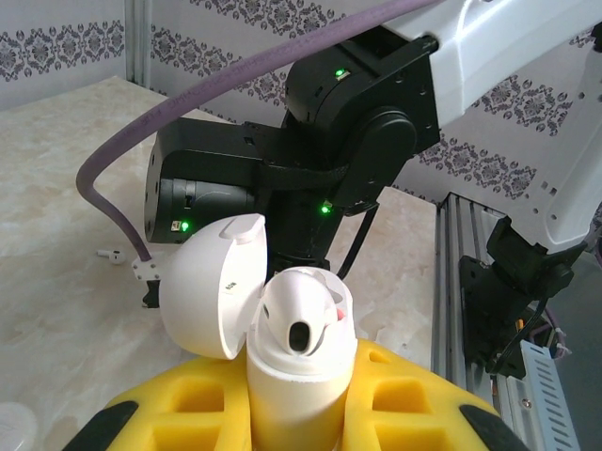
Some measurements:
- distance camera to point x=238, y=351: 7.2 cm
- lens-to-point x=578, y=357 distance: 47.9 cm
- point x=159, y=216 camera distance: 18.8 cm
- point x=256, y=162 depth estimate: 19.5 cm
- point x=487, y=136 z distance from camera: 67.4 cm
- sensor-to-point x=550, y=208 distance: 36.2 cm
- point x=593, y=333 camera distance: 52.4 cm
